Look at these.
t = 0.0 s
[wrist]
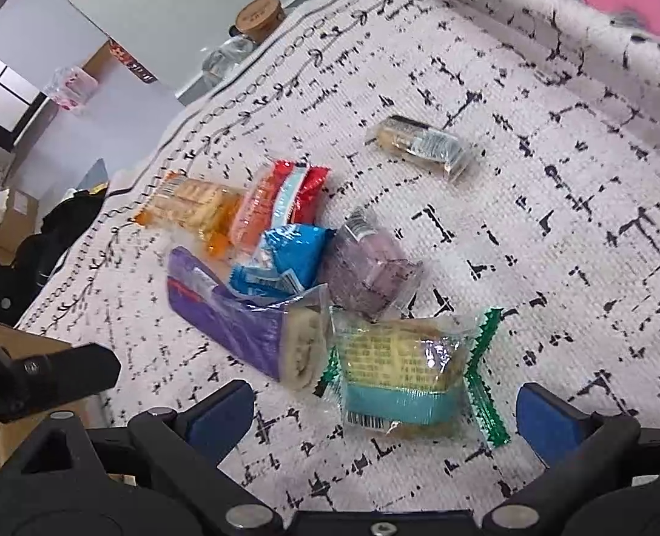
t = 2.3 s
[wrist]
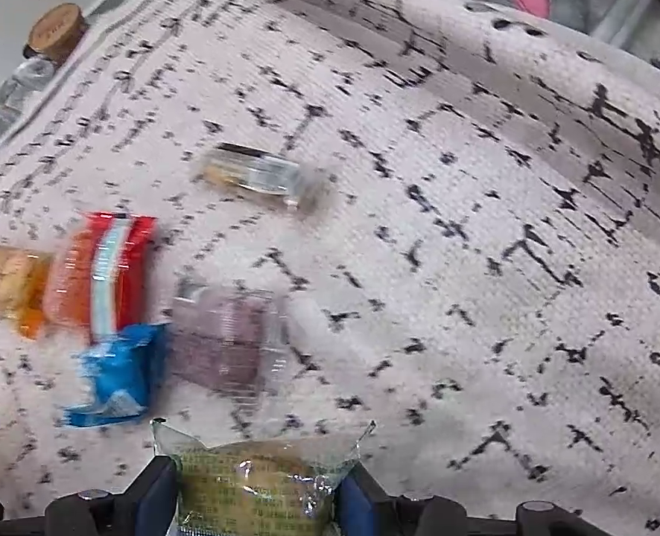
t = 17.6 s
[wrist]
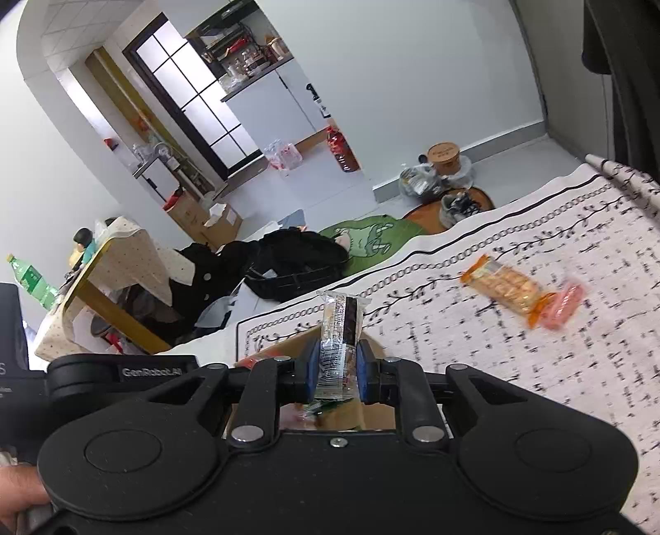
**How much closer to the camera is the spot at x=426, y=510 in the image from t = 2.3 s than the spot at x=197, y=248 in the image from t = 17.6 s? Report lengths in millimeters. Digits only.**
1275

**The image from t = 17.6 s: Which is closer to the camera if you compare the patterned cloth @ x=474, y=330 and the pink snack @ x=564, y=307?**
pink snack

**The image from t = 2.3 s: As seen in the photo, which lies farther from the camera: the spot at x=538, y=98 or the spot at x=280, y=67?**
spot at x=280, y=67

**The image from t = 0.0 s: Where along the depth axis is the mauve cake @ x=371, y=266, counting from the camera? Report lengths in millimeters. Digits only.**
194

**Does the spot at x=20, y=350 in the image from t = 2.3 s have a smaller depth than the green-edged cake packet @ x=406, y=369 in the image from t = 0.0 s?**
No.

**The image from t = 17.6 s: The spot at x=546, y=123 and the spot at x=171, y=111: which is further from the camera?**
spot at x=171, y=111

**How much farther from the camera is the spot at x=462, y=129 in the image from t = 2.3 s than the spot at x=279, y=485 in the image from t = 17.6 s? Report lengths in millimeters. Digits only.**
167

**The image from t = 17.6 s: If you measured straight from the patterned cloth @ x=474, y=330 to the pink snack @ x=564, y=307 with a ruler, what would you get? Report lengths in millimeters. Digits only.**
99

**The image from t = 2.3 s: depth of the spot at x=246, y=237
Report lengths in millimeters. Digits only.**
223

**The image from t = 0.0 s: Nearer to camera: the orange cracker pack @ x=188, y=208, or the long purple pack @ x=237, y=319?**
long purple pack

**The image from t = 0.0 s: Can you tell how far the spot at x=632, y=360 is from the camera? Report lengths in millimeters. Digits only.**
137

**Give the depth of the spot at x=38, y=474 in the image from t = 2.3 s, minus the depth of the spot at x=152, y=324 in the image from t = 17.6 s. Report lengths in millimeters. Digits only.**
-1117

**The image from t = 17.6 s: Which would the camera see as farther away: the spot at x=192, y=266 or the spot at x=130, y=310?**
spot at x=130, y=310

